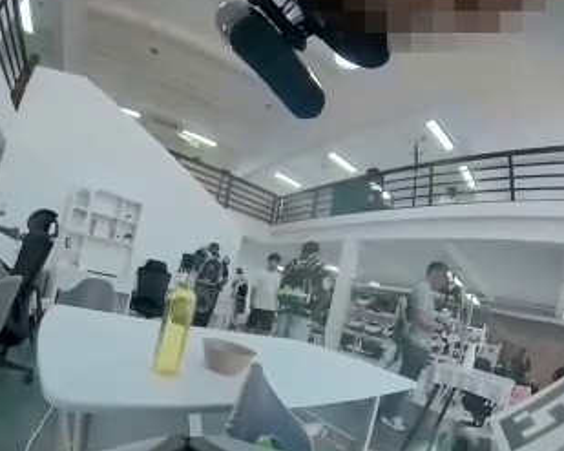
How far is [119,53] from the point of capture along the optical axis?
467.1cm

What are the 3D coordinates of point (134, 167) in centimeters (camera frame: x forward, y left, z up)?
(328.8, 182.8, 84.7)

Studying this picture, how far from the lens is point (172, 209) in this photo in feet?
11.94

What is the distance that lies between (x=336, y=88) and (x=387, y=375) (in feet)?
17.91

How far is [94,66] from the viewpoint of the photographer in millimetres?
4795

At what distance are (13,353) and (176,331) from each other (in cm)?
199.6

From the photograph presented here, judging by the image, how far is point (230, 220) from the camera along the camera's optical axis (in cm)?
448.0

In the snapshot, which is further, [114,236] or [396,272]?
[396,272]

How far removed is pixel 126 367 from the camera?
1.060ft

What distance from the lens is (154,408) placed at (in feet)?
0.79

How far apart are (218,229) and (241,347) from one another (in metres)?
3.84

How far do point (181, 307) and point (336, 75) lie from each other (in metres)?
5.69

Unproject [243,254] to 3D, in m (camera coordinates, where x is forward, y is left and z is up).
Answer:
(5.733, 0.768, -0.587)

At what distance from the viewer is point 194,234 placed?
3.90 metres

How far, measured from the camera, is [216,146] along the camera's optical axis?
7.68 meters

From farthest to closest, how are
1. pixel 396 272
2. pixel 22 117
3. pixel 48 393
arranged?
pixel 396 272 > pixel 22 117 > pixel 48 393

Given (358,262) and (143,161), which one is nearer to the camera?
(143,161)

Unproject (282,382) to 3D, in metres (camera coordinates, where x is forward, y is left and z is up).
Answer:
(0.531, -0.018, -0.323)

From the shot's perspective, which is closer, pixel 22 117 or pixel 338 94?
pixel 22 117

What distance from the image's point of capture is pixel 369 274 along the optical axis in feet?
17.23

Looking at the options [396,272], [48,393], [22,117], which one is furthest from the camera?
[396,272]

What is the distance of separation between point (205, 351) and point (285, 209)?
597.7 centimetres

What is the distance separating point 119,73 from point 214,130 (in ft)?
8.54
